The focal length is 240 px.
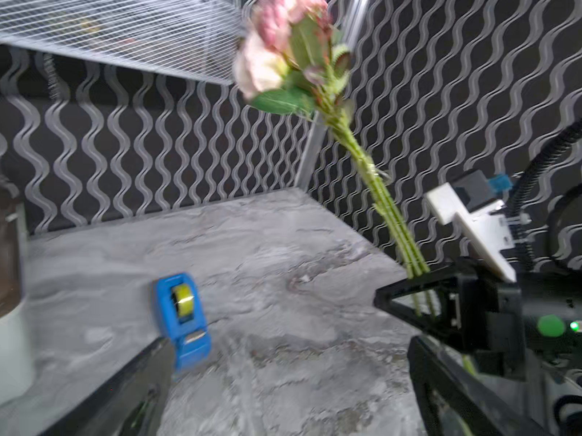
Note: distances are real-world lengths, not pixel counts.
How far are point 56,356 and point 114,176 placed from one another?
295mm

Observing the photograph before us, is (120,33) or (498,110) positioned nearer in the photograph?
(120,33)

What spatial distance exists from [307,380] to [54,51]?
502 mm

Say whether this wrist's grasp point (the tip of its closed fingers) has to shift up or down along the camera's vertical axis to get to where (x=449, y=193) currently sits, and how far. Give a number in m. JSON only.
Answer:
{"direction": "up", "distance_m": 0.067}

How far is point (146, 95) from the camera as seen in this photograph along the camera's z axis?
0.446m

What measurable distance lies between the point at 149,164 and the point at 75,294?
0.254 meters

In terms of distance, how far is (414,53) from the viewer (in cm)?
57.5

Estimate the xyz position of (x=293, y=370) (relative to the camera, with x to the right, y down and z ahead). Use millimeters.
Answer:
(3, 212, 373)

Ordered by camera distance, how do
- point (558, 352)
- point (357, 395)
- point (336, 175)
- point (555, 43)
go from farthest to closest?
point (336, 175)
point (555, 43)
point (357, 395)
point (558, 352)

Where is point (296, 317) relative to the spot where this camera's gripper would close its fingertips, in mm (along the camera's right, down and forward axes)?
(9, 119, 346)

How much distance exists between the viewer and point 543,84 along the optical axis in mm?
426

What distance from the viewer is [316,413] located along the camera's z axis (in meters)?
0.340

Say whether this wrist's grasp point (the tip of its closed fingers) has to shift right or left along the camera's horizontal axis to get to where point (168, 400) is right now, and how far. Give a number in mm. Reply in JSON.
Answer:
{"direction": "left", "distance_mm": 148}

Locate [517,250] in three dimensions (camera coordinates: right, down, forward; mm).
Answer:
(191, 25, 204)

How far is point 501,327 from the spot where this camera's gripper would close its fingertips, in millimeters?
198

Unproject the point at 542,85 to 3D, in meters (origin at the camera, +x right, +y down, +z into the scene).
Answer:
(0.459, -0.226, 0.428)

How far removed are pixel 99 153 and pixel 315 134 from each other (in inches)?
22.47

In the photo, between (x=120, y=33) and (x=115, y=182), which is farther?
(x=115, y=182)

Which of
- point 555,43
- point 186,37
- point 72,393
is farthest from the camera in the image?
point 555,43

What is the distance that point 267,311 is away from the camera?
437 mm

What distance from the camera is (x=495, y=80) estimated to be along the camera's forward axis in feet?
1.557

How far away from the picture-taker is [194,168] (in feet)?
1.896

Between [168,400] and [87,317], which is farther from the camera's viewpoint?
[87,317]

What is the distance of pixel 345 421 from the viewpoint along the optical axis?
1.124ft

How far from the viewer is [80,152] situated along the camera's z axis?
16.62 inches

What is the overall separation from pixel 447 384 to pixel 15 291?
0.314 m

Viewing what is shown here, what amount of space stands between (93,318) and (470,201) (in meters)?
0.473
